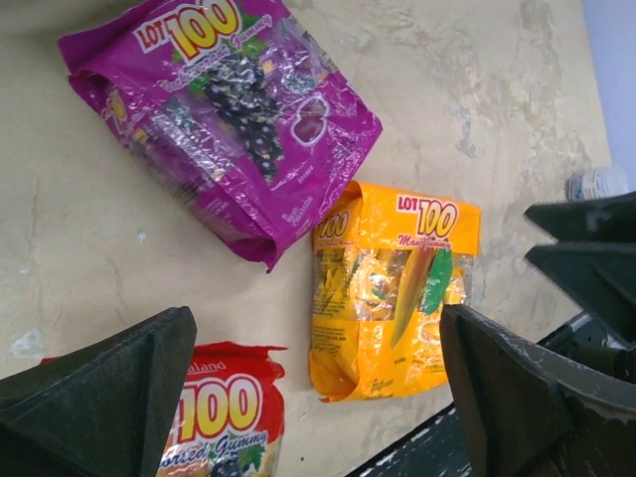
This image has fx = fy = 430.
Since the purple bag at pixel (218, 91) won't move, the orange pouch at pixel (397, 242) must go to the left in the image to meet it.
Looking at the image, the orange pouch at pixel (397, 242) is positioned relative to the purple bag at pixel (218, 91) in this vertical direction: down.
